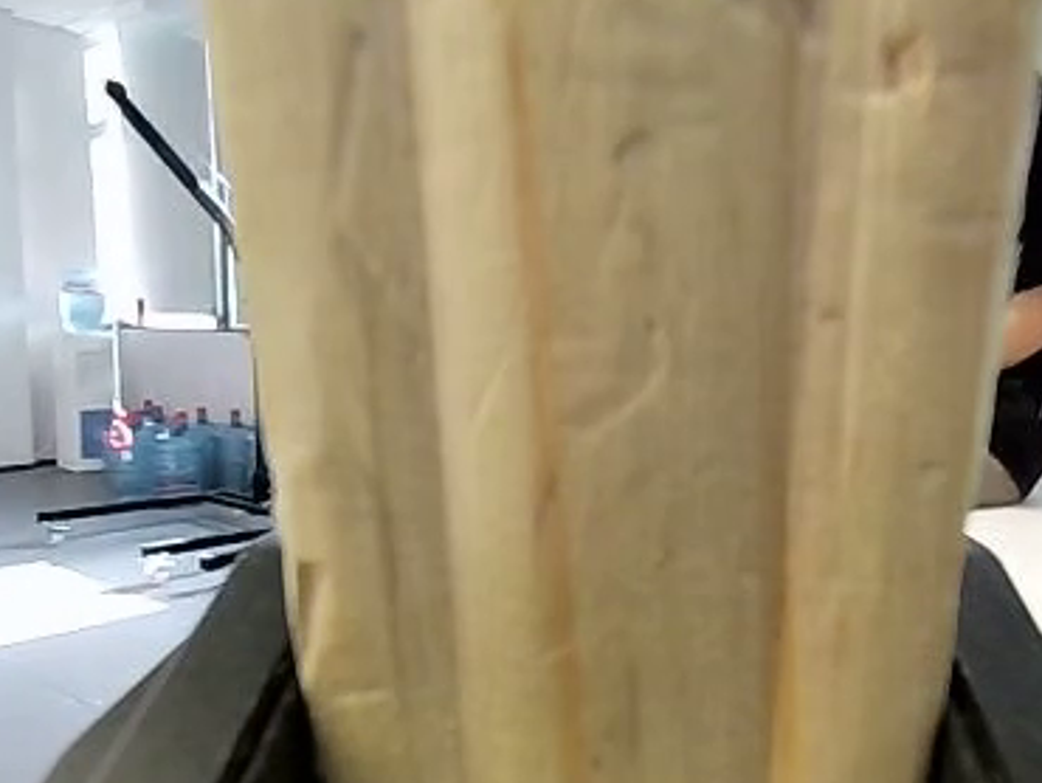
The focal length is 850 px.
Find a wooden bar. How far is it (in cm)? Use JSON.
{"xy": [606, 637], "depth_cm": 6.0}
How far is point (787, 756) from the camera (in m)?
0.062
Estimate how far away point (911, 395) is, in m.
0.056
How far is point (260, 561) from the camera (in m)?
0.073
